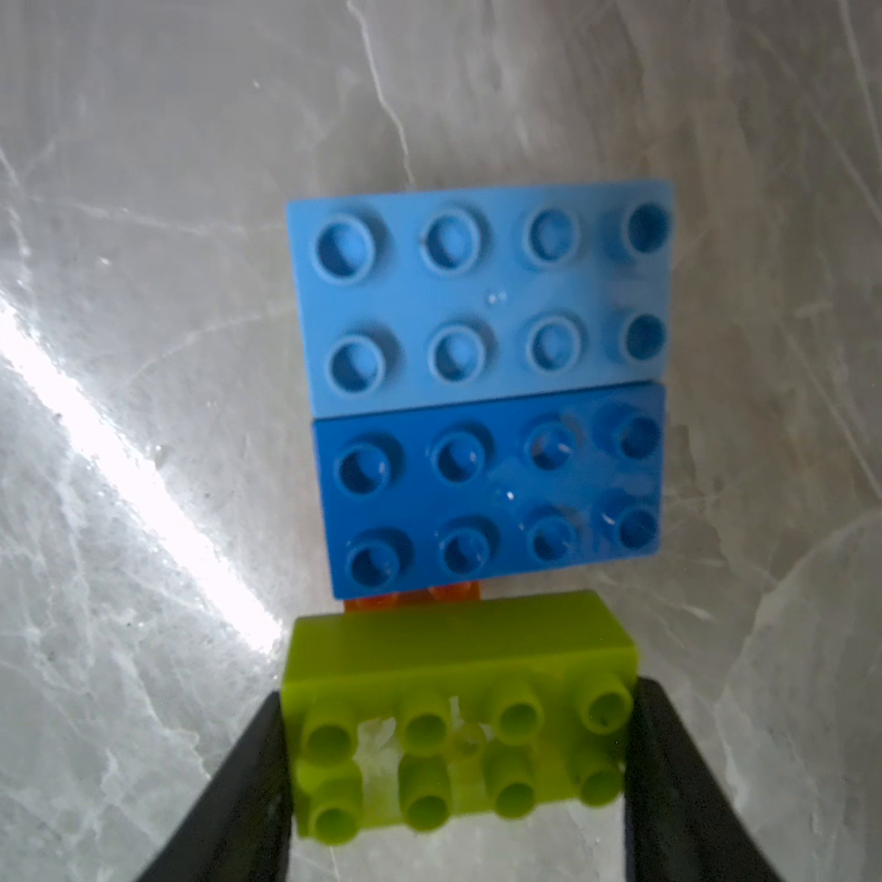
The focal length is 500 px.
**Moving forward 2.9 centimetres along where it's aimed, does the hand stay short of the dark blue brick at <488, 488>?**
no

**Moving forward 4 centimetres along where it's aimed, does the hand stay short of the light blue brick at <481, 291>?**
no

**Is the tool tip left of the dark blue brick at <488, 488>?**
yes

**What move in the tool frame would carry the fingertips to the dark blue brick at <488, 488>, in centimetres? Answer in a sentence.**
The hand-frame displacement from the fingertips to the dark blue brick at <488, 488> is 1.1 centimetres to the right, 4.2 centimetres up and 1.2 centimetres forward.

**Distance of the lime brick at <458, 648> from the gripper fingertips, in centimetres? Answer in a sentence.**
The Euclidean distance from the gripper fingertips to the lime brick at <458, 648> is 2.0 centimetres.

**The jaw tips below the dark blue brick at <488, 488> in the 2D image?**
Yes.

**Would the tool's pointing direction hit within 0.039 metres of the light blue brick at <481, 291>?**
no

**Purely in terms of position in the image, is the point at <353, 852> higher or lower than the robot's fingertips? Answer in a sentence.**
The point at <353, 852> is lower in the image.

